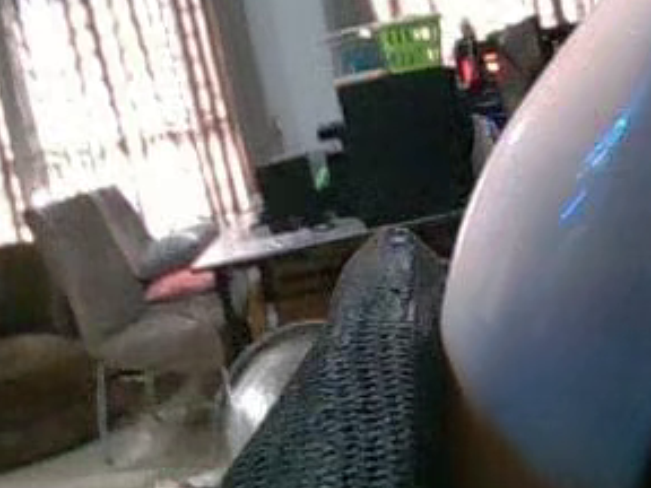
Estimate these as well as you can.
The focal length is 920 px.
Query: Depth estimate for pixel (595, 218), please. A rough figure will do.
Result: 3 in
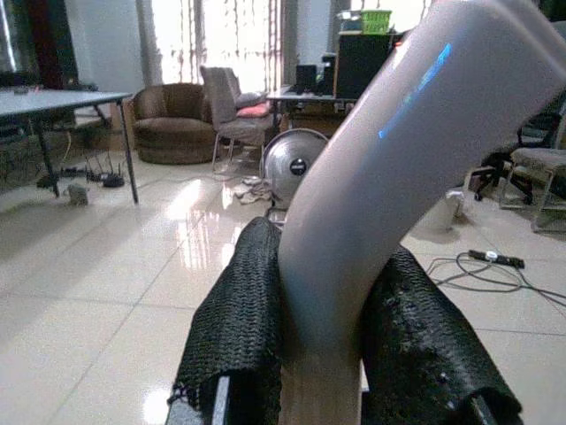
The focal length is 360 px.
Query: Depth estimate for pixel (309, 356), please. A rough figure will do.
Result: 3 in
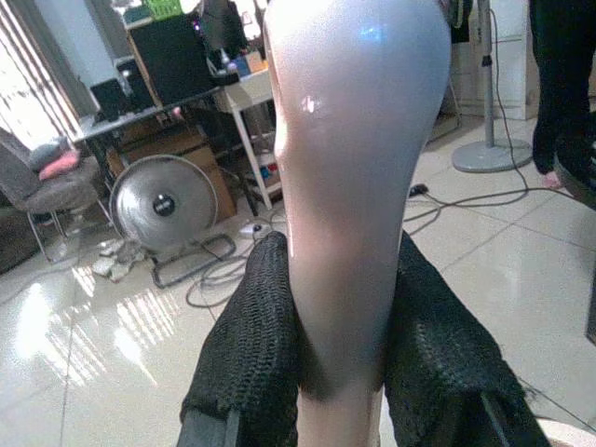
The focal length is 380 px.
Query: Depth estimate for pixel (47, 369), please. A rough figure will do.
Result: 52 in
